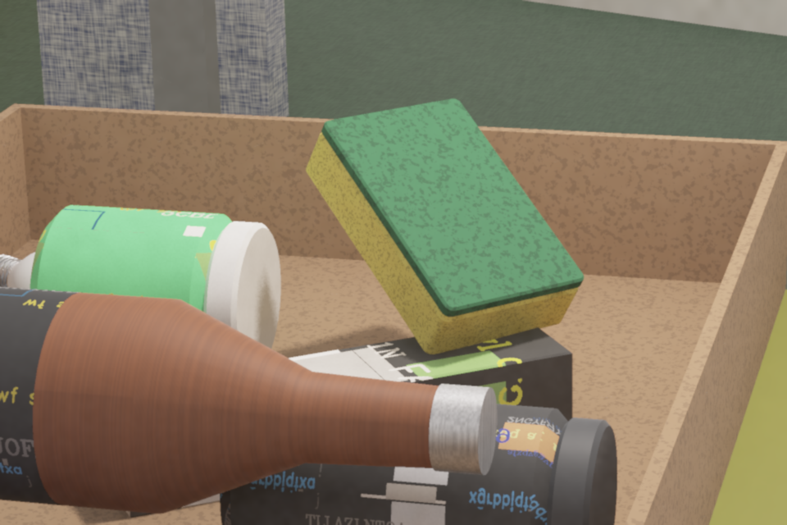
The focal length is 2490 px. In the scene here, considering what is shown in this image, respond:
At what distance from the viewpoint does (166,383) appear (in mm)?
844

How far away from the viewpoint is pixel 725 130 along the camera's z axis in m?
4.147

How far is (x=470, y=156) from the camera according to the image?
1.082 meters

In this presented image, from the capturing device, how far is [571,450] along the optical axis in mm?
878

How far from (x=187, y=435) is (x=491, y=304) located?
0.710 feet

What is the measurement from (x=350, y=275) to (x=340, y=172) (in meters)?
0.185

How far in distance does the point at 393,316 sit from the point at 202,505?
22.2cm

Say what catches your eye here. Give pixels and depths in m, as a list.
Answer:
- bottle (196,408): 0.845 m

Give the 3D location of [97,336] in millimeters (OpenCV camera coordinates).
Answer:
(-102, 25, 854)

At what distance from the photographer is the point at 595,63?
4.575 meters

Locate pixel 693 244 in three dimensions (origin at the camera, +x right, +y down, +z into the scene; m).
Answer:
(0.147, -0.009, 1.214)

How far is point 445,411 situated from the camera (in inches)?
33.05

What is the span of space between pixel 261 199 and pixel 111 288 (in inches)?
7.70

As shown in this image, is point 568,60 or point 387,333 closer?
point 387,333

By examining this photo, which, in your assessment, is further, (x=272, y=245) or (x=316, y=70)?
(x=316, y=70)

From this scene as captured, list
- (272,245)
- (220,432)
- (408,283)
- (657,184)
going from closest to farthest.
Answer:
(220,432) → (408,283) → (272,245) → (657,184)

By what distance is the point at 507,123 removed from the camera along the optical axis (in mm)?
4221

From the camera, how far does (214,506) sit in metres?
0.989
